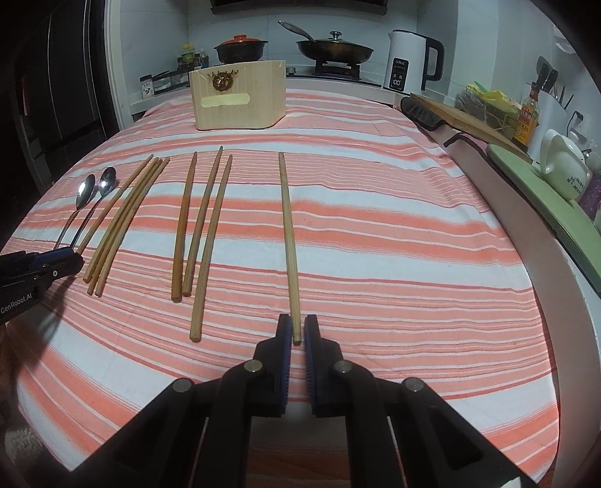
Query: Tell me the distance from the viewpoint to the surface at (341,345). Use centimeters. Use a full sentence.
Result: The scene depth at the surface at (341,345) is 11.9 centimetres.
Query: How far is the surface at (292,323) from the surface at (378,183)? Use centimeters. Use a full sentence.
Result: Measured point to point, the surface at (292,323) and the surface at (378,183) are 18.3 centimetres apart.
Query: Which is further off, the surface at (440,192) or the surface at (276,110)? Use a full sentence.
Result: Between the surface at (440,192) and the surface at (276,110), the greater distance from the camera belongs to the surface at (276,110).
